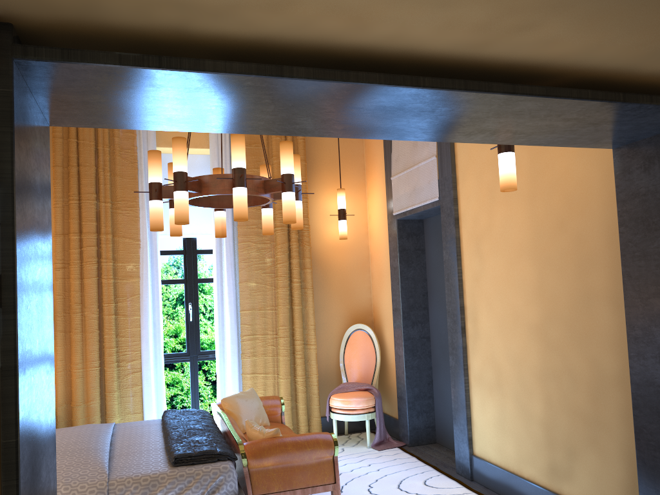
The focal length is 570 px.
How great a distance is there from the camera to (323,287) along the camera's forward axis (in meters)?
6.08

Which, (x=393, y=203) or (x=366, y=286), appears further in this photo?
(x=366, y=286)

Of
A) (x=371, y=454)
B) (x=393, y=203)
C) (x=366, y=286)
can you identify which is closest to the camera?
(x=371, y=454)

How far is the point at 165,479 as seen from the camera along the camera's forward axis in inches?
125

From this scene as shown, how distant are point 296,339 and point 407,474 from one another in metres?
1.77

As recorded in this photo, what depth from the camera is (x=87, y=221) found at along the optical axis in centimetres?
519

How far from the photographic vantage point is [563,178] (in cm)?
337

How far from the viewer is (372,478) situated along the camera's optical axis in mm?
4509

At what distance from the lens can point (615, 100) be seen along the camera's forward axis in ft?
6.58

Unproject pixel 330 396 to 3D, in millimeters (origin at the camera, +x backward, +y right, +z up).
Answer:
(-5547, 9, -1325)

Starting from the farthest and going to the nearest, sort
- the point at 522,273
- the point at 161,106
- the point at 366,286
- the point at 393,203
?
the point at 366,286 → the point at 393,203 → the point at 522,273 → the point at 161,106

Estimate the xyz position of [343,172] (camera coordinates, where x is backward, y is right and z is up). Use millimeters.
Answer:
(-6242, 151, 951)

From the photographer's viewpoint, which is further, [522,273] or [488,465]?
[488,465]

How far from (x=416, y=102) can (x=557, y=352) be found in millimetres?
2185

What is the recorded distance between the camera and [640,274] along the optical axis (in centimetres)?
260

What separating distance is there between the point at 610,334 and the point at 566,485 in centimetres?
101

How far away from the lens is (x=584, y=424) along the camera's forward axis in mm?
3260

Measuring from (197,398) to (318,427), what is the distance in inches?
50.0

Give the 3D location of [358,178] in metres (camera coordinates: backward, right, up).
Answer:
(-6.29, 0.32, 0.89)

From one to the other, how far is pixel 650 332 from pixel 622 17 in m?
1.54

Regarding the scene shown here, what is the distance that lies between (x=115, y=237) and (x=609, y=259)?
4.17 metres

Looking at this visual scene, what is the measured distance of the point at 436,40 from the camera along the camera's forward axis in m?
1.65

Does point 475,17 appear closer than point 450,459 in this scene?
Yes
